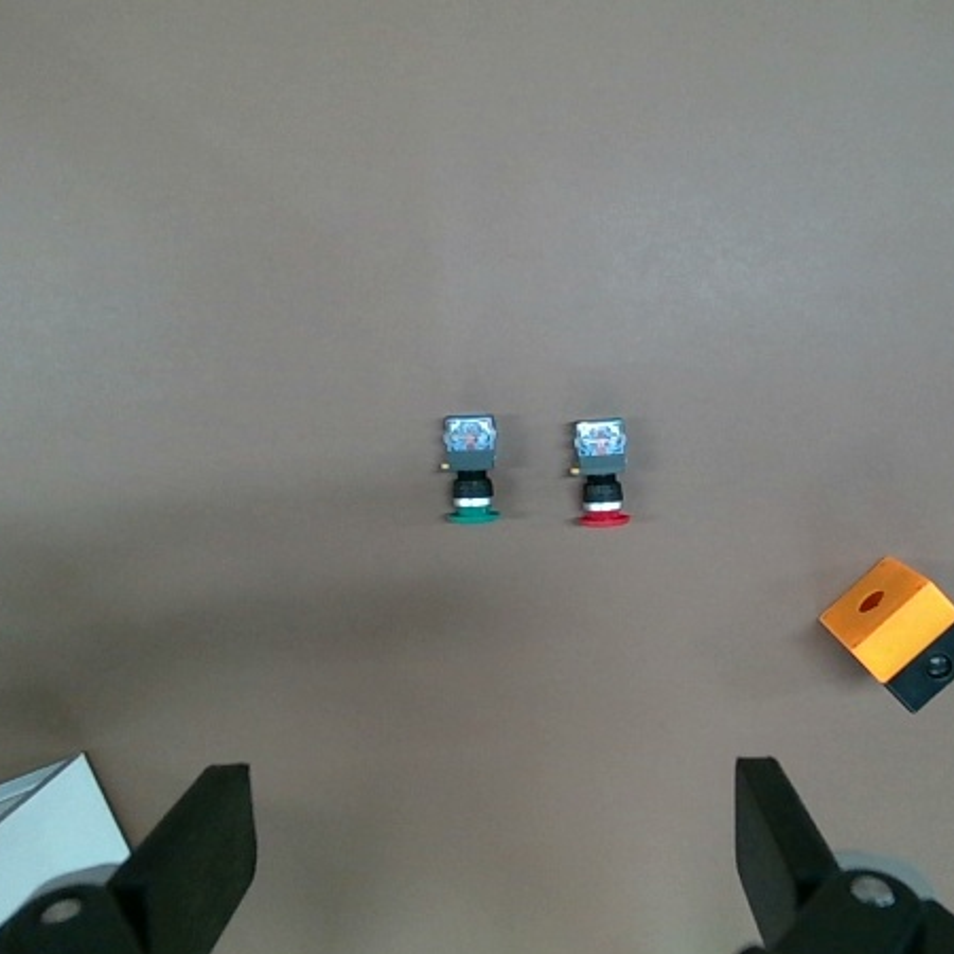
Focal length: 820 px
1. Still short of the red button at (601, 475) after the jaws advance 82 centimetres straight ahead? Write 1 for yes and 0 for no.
0
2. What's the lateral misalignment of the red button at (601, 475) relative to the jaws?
right 5.2 centimetres
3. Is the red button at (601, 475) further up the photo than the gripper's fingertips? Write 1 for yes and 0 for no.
1
